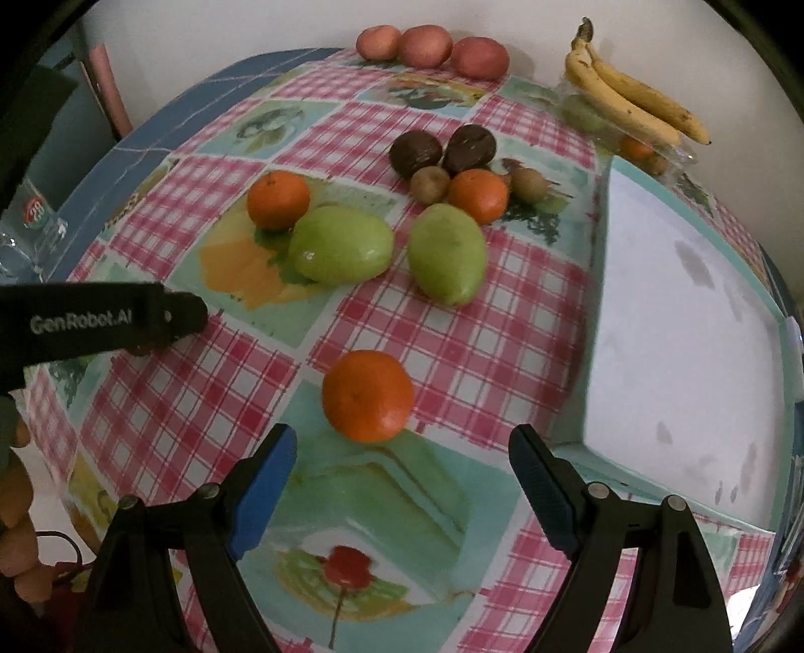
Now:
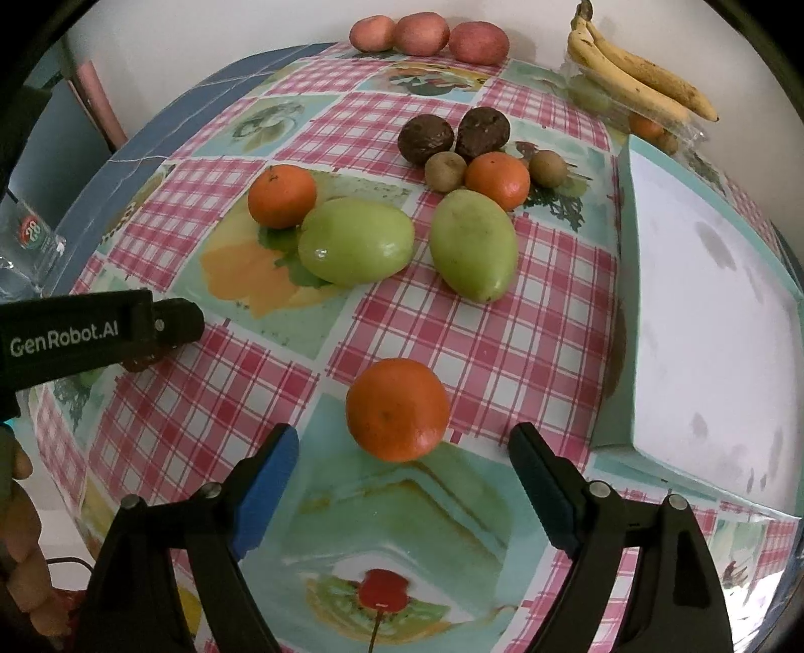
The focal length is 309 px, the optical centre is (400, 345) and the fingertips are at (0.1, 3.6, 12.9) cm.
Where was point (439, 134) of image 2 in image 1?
[427, 149]
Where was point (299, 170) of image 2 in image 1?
[295, 176]
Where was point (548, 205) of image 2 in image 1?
[526, 220]
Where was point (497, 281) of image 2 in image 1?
[464, 288]
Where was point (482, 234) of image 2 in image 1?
[451, 246]
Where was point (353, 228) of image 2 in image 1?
[337, 234]
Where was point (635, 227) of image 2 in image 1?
[605, 243]
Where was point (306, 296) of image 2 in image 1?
[294, 293]
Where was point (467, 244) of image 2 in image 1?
[437, 253]
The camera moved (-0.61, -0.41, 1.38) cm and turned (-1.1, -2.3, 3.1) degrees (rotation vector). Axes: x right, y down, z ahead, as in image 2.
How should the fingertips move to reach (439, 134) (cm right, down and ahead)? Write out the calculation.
In image 1: (427, 149)
Lens distortion: too large to triangulate
Depth ≈ 14.7 cm
Right of the camera ≈ 2.3 cm
Down from the camera ≈ -12.2 cm
From the fingertips = (right, down, depth) - fingertips = (2.3, -12.2, 14.7) - (0.1, 3.6, 12.9) = (2.2, -15.8, 1.8) cm
Is that point where the fingertips would close? no
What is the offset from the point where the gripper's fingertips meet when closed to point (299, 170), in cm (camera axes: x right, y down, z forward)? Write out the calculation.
In image 1: (295, 176)
Lens distortion: too large to triangulate
Depth ≈ 13.8 cm
Right of the camera ≈ -5.3 cm
Down from the camera ≈ -9.2 cm
From the fingertips = (right, down, depth) - fingertips = (-5.3, -9.2, 13.8) - (0.1, 3.6, 12.9) = (-5.4, -12.8, 0.9) cm
Is that point where the fingertips would close? no
